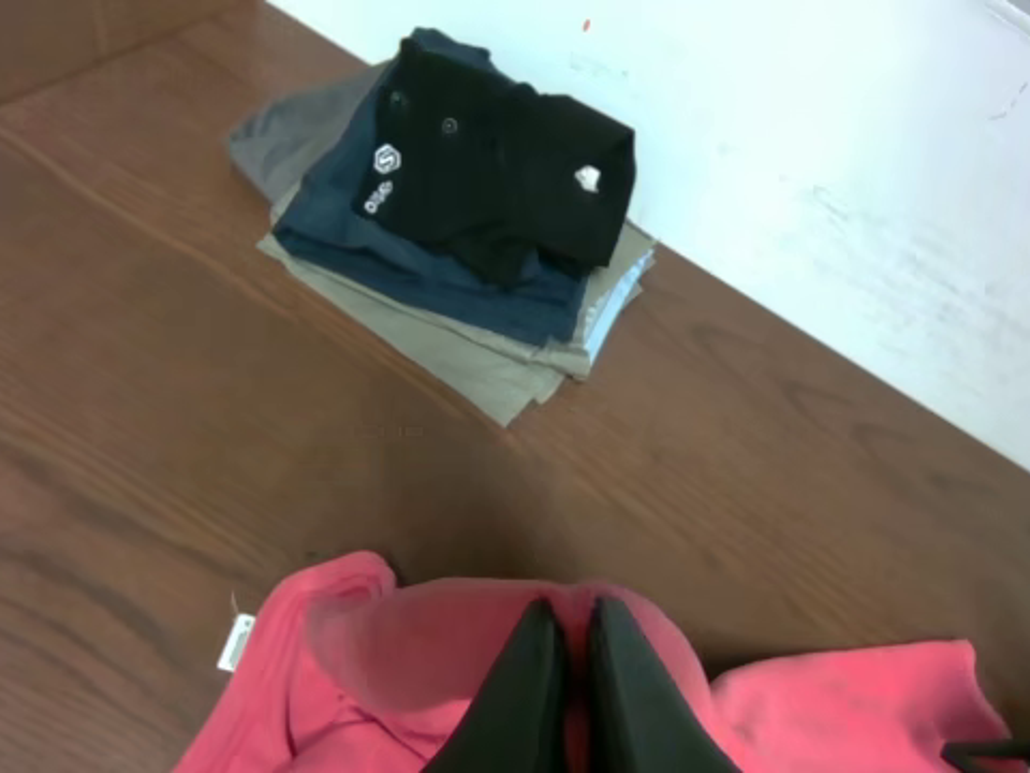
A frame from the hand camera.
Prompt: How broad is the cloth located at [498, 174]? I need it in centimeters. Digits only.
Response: 22.2

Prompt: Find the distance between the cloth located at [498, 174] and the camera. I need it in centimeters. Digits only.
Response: 58.1

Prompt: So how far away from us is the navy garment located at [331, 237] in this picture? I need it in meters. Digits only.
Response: 0.545

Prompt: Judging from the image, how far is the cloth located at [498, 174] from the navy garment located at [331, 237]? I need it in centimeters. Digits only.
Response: 14.5

